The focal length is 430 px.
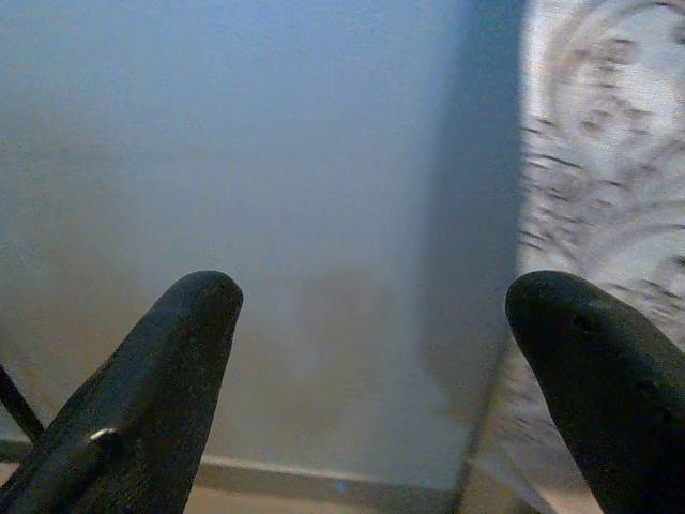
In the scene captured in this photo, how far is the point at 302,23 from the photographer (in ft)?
1.153

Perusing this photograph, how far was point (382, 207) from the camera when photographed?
43.8 centimetres

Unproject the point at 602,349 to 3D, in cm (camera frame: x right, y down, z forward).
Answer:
(4.3, 1.6, 7.2)

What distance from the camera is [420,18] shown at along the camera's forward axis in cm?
33.7

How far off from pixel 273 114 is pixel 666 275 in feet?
1.053

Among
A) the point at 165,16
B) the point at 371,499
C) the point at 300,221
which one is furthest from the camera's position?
the point at 371,499

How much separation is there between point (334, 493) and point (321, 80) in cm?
71.3

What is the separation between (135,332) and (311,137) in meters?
0.354

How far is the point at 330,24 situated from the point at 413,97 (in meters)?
0.091

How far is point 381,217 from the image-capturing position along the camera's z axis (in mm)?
445

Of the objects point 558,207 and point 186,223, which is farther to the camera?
point 186,223

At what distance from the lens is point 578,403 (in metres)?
0.079

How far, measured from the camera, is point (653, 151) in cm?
20.4

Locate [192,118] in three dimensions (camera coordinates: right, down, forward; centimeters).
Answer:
(-14.2, -12.9, 41.2)

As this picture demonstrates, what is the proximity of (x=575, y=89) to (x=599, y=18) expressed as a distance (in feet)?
0.104

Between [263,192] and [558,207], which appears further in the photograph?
[263,192]

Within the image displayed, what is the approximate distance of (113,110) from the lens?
419 millimetres

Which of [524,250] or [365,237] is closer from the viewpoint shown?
[524,250]

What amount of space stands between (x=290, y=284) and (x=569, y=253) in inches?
13.49

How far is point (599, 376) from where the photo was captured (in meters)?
0.072

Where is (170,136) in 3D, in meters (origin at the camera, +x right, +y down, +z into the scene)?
(-0.168, -0.116, 0.426)

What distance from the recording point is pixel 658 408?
0.061 metres

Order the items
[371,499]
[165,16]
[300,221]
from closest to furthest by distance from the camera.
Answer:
[165,16] → [300,221] → [371,499]
